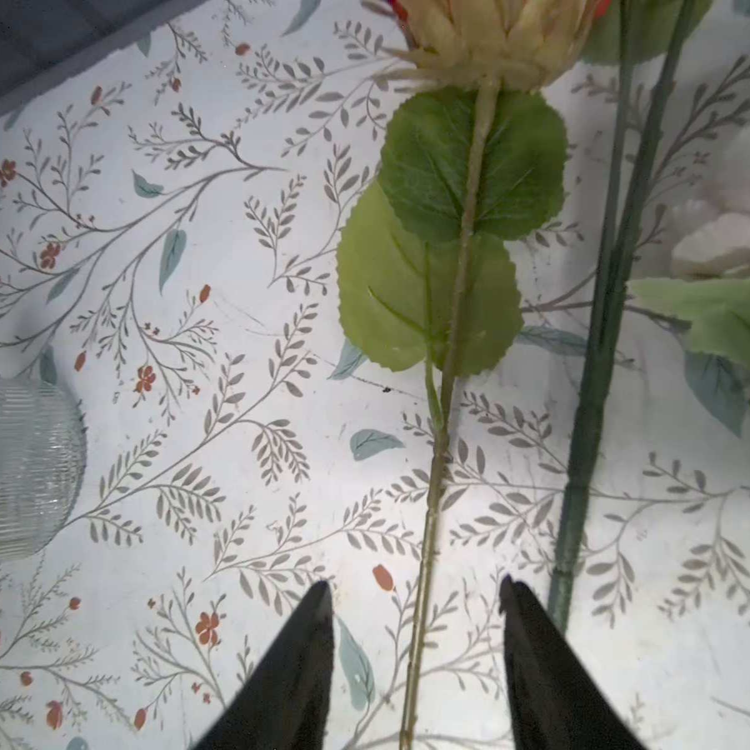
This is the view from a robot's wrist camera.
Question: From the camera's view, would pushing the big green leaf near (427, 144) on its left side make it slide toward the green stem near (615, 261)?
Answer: yes

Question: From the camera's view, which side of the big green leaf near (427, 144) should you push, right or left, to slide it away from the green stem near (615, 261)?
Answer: right

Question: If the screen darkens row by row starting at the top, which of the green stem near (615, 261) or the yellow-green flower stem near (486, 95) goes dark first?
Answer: the yellow-green flower stem

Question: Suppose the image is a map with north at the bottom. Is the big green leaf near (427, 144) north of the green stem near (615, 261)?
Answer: no

